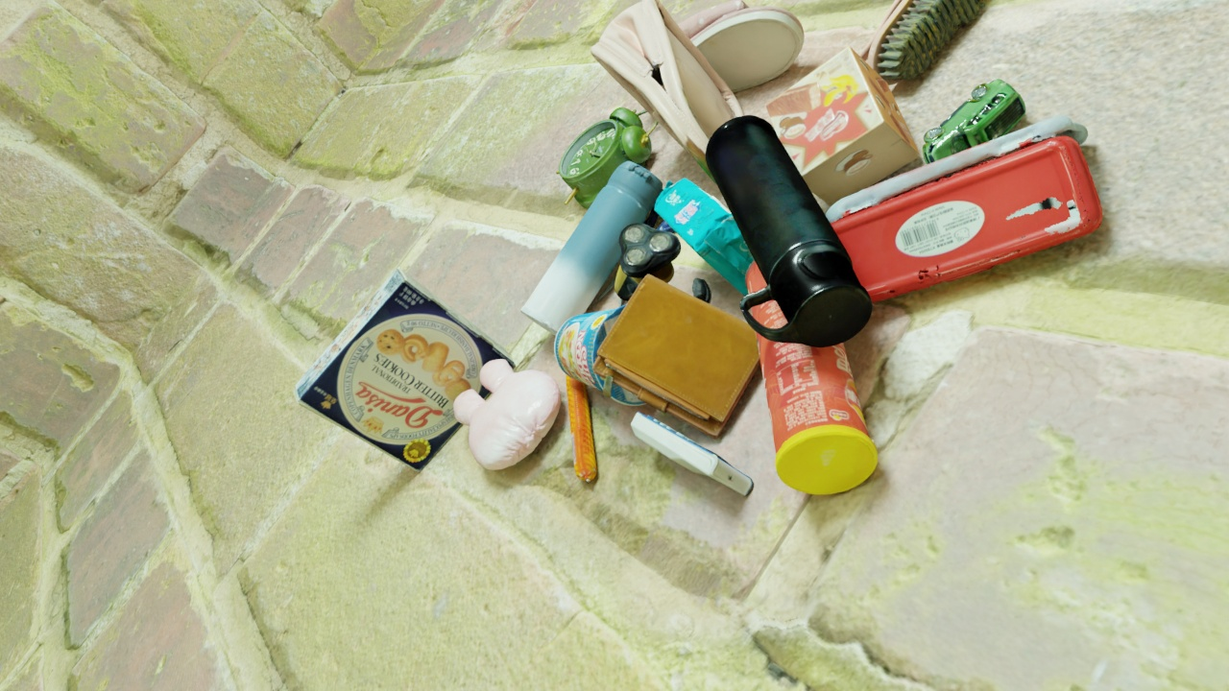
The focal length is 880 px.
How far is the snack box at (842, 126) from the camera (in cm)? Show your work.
Opposite edges: (811, 71), (879, 182)
Physical span parallel to the image plane: about 11.9 cm
Span in pixels = sqrt((879 - 811)^2 + (182 - 71)^2) = 130 px
Depth = focal length * physical span / span in pixels = 880 * 11.9 / 130 = 80.6 cm
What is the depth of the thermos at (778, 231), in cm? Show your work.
Opposite edges: (720, 125), (833, 345)
Physical span parallel to the image plane: about 20.2 cm
Span in pixels = sqrt((833 - 720)^2 + (345 - 125)^2) = 247 px
Depth = focal length * physical span / span in pixels = 880 * 20.2 / 247 = 72.0 cm
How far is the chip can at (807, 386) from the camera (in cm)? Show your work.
Opposite edges: (774, 300), (805, 493)
Physical span parallel to the image plane: about 15.6 cm
Span in pixels = sqrt((805 - 774)^2 + (493 - 300)^2) = 195 px
Depth = focal length * physical span / span in pixels = 880 * 15.6 / 195 = 70.4 cm
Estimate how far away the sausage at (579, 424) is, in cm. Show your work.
Opposite edges: (575, 379), (588, 483)
Physical span parallel to the image plane: about 10.6 cm
Span in pixels = sqrt((588 - 575)^2 + (483 - 379)^2) = 105 px
Depth = focal length * physical span / span in pixels = 880 * 10.6 / 105 = 88.8 cm
